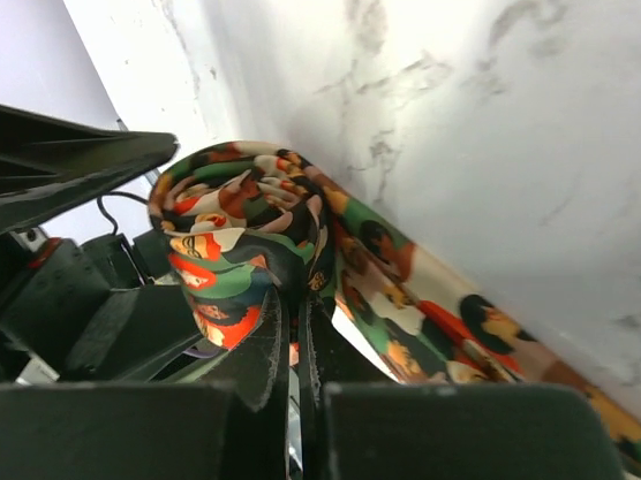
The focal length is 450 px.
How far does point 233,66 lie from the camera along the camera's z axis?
0.165 meters

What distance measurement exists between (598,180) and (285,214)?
8.1 centimetres

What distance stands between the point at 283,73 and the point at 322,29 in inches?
1.23

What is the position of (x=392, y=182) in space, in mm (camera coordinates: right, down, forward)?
(18, -14, 112)

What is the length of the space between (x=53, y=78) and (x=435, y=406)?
801 mm

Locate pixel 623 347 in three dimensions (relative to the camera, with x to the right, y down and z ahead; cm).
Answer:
(5.0, 1.8, 7.6)

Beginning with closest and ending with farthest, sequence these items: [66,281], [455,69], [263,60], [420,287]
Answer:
[455,69] < [420,287] < [263,60] < [66,281]

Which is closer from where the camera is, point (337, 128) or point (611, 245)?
point (611, 245)

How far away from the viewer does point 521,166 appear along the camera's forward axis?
75 millimetres

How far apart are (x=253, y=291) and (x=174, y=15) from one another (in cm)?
13.7

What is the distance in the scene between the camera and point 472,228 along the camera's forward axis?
0.308 ft

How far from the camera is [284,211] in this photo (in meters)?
0.133

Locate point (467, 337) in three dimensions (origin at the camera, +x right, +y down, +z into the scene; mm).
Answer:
(35, 24, 109)

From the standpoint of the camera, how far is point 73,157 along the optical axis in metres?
0.150

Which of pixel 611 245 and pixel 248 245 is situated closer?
pixel 611 245

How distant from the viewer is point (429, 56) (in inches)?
3.18

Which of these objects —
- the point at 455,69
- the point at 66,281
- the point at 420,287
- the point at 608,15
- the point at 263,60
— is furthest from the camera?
the point at 66,281

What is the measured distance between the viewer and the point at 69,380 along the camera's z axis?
0.191 meters

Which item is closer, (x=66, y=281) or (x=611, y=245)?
(x=611, y=245)

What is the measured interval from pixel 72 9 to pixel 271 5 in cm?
55.5

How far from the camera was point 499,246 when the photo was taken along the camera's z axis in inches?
3.52

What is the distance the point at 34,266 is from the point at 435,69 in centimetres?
18.8

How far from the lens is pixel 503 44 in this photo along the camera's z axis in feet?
0.220
